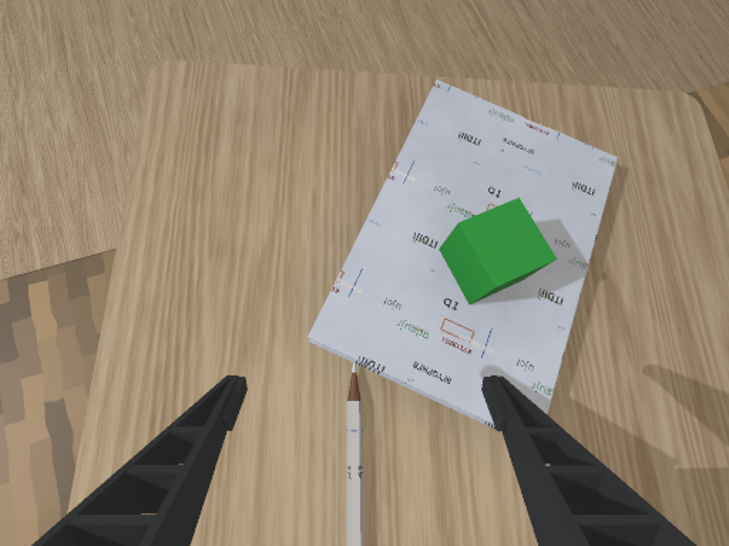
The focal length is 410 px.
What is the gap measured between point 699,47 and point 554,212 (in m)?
1.702

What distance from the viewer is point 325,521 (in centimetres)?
20.6

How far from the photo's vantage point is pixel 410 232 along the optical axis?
24.0 cm

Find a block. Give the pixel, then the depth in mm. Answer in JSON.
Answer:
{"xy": [496, 250], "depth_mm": 200}

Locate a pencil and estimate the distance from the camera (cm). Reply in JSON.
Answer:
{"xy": [355, 465], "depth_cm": 20.8}

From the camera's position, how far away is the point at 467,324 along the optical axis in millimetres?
226

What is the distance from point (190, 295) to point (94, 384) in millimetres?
66

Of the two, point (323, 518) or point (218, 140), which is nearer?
point (323, 518)

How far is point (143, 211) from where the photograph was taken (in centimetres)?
24.7

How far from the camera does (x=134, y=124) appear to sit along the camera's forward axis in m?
1.098

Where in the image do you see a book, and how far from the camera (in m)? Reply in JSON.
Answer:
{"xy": [413, 283], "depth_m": 0.230}

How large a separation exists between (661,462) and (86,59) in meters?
1.502

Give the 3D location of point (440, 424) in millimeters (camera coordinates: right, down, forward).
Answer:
(42, 84, 226)

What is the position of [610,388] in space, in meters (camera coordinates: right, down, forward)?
(0.145, 0.069, 0.241)

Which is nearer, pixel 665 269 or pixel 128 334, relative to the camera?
pixel 128 334

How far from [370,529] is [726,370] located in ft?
0.773

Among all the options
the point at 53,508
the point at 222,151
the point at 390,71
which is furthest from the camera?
the point at 390,71

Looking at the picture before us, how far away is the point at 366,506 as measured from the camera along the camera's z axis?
210 millimetres

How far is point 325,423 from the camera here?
0.723ft

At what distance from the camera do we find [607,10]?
1.405 meters
